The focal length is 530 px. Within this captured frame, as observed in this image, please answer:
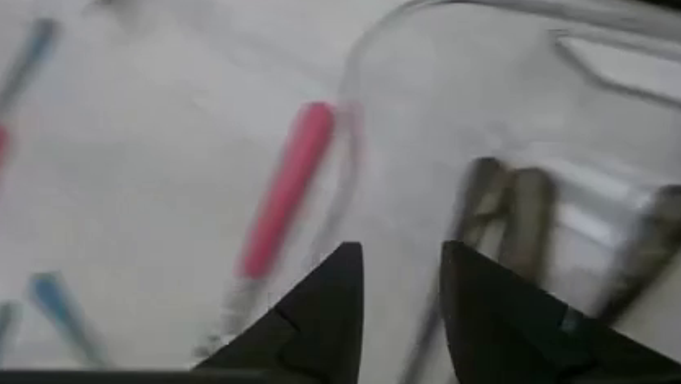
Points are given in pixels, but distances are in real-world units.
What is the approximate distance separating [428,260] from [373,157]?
0.059 metres

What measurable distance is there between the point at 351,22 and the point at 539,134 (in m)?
0.119

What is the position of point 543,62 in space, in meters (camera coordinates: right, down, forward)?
(0.091, -0.058, 0.232)

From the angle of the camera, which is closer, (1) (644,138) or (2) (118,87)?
(1) (644,138)

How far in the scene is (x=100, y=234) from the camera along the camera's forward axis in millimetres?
353

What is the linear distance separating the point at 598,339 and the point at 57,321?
37.4cm

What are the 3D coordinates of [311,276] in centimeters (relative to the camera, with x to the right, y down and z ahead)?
(-0.5, 1.4, 8.7)

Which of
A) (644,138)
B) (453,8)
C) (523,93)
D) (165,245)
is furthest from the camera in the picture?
(165,245)

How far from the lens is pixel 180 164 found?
12.93 inches

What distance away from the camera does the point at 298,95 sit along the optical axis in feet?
0.964

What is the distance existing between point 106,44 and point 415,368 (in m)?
0.313

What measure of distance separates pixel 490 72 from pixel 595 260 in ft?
0.312

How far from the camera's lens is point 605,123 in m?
0.216

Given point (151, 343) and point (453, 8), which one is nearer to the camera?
point (453, 8)

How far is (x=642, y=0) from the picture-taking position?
8.45 inches

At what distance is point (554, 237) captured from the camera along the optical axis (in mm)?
214

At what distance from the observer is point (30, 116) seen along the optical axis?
16.32 inches

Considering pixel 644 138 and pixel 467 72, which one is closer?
pixel 644 138

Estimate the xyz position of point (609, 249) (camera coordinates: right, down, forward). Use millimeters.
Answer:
(106, 22, 205)

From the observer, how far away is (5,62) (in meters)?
0.446

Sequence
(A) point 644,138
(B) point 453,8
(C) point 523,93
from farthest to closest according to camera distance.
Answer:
(B) point 453,8 > (C) point 523,93 > (A) point 644,138

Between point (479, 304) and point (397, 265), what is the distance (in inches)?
6.71

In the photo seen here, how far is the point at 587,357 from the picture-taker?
61 millimetres
